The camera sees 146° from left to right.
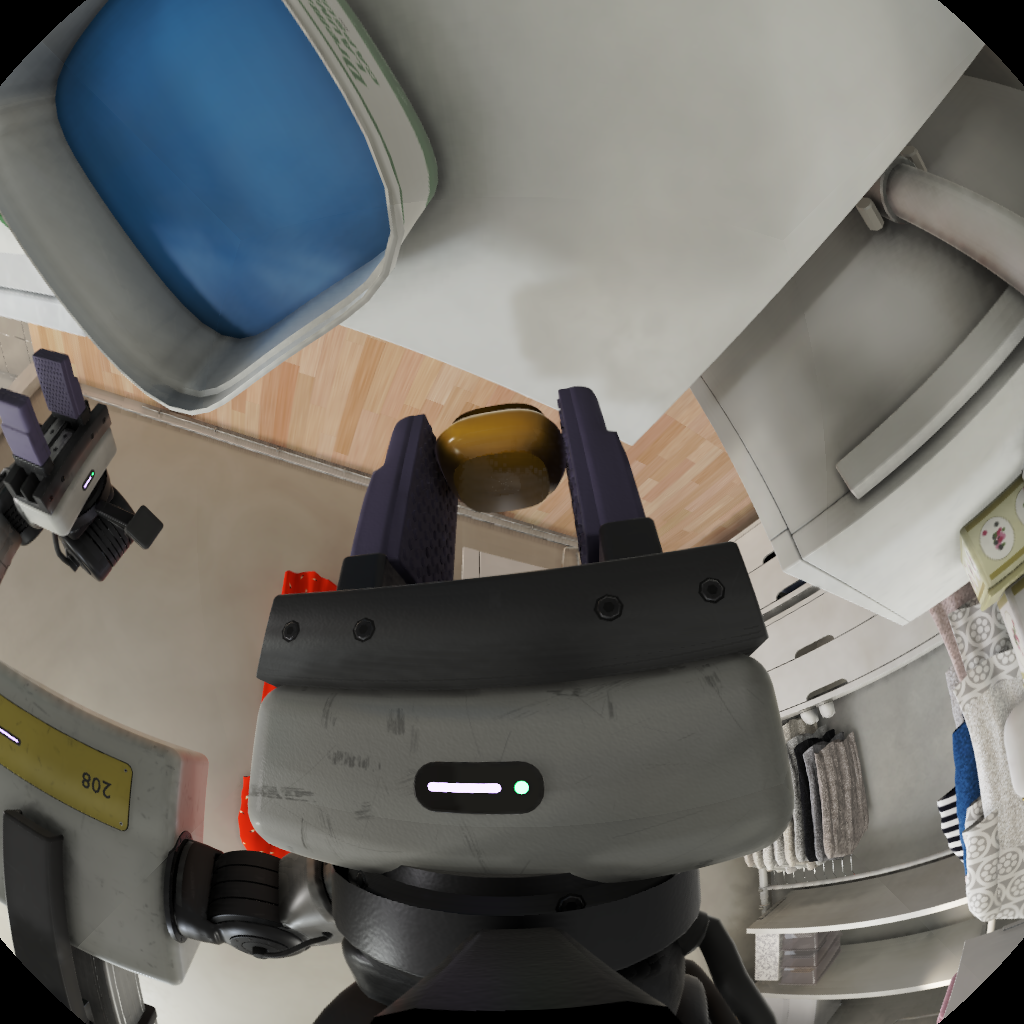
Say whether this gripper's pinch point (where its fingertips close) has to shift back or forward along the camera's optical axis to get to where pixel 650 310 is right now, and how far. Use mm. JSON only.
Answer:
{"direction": "forward", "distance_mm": 60}

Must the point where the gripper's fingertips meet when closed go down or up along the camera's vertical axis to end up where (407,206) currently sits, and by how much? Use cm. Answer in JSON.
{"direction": "up", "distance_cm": 5.2}

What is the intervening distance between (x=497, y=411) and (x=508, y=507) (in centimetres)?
3.0

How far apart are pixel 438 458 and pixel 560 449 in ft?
0.119

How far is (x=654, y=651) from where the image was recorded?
0.056 m

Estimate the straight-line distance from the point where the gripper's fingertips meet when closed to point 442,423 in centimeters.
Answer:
135.6

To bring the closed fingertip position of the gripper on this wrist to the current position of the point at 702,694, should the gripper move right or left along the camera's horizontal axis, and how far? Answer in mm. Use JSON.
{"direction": "right", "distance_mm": 31}

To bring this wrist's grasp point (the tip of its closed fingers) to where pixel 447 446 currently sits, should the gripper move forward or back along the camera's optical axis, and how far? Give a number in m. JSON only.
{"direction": "back", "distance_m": 0.018}

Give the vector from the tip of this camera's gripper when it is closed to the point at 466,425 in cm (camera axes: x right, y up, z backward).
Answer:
(-1.0, 0.2, 2.0)

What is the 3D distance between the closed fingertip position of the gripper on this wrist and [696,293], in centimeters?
15.0

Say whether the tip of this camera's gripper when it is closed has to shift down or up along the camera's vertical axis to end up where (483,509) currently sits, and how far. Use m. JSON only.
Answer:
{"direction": "down", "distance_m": 0.021}

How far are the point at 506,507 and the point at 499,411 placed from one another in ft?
0.099

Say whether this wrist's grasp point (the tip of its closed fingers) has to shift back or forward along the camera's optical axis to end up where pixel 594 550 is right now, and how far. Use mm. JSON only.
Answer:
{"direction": "back", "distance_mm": 45}

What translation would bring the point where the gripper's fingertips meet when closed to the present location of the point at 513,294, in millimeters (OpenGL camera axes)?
(4, 89, -54)

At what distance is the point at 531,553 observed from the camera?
1.829 meters

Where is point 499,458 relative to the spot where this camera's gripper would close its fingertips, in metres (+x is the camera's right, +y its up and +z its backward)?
(0.000, -0.007, 0.021)

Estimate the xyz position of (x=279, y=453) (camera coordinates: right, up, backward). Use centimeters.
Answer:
(-94.1, 23.7, -142.8)

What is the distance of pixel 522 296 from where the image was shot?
0.184 meters

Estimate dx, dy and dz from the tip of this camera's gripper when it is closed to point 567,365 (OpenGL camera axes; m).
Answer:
(0.035, 0.062, -0.089)

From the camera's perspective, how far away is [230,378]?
9.6 centimetres
